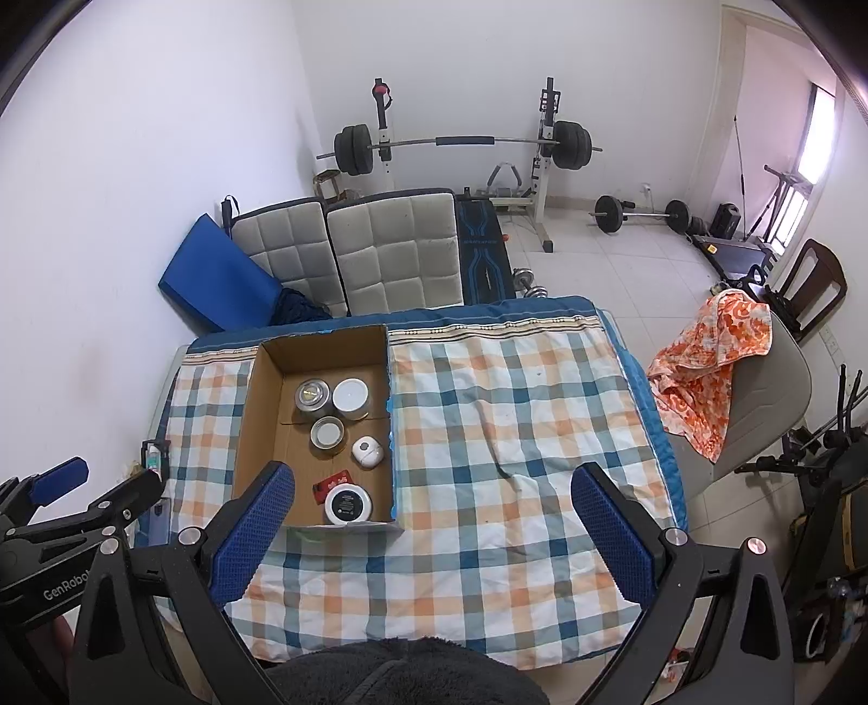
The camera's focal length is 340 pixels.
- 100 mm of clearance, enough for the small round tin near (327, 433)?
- yes
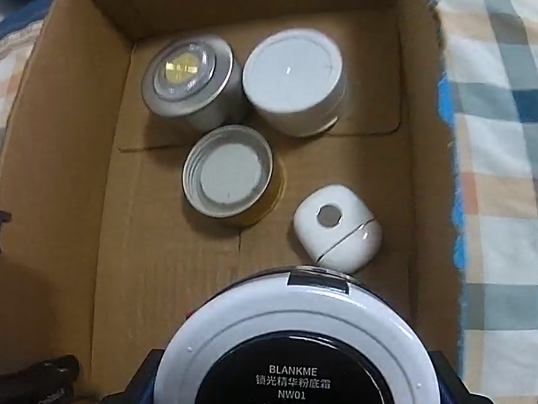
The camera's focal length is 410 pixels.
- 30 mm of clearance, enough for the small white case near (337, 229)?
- no
